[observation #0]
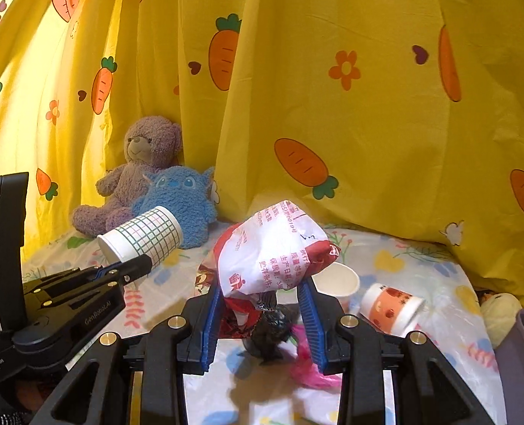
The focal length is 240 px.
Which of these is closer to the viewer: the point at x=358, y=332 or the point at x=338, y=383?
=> The point at x=358, y=332 is closest.
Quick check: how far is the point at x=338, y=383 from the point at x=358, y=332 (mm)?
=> ~182 millimetres
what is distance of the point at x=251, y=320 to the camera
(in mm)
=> Approximately 112 millimetres.
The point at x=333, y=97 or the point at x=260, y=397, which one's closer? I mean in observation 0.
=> The point at x=260, y=397.
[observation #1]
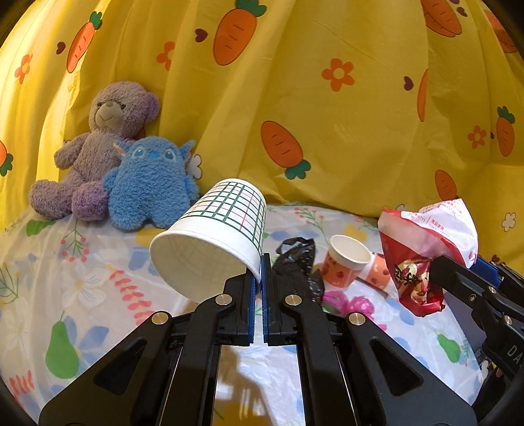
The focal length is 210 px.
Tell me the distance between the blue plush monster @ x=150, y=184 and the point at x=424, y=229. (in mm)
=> About 381 millimetres apart.
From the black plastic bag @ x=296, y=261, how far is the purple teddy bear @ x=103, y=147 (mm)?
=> About 467 millimetres.
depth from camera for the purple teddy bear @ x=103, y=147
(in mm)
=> I'd say 345 millimetres.
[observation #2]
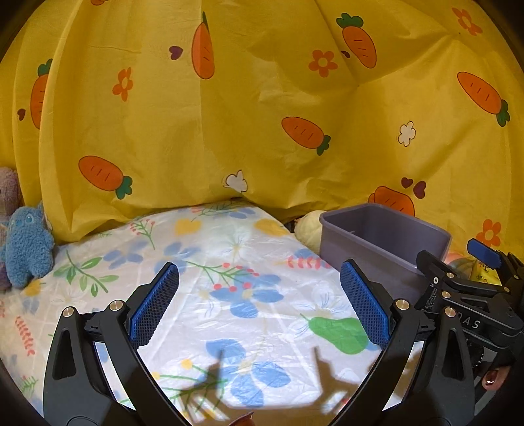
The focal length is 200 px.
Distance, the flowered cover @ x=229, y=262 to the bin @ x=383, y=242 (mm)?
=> It's about 369 millimetres.
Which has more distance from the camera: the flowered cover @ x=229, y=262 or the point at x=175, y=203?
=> the point at x=175, y=203
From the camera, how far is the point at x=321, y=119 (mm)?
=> Somewhere near 514 millimetres.
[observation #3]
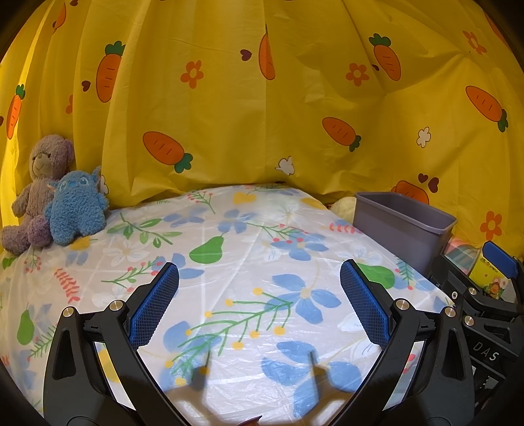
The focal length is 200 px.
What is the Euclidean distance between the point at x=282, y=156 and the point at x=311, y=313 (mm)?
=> Straight line: 401 millimetres.
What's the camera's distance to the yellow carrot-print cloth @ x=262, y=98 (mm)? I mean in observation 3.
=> It's 421 millimetres away.
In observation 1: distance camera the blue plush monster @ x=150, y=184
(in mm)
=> It's about 324 millimetres away.
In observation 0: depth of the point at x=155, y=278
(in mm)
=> 388 millimetres, roughly.
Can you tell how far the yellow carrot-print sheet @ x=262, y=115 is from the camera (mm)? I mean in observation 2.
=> Maybe 480 millimetres.
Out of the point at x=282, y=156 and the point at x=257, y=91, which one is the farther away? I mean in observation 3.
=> the point at x=282, y=156
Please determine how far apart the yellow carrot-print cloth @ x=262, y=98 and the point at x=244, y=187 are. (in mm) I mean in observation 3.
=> Around 254 millimetres, point to point.
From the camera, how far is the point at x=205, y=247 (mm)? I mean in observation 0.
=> The camera is 474 millimetres from the point at x=205, y=247.
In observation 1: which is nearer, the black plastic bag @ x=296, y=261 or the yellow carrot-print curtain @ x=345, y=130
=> That's the black plastic bag.
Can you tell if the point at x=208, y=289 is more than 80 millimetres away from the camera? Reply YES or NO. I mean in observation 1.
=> YES
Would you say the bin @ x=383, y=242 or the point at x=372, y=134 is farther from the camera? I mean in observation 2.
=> That would be the point at x=372, y=134.
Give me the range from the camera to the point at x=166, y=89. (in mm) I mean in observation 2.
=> I'd say 304 millimetres.
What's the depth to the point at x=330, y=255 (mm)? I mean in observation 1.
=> 282 millimetres.
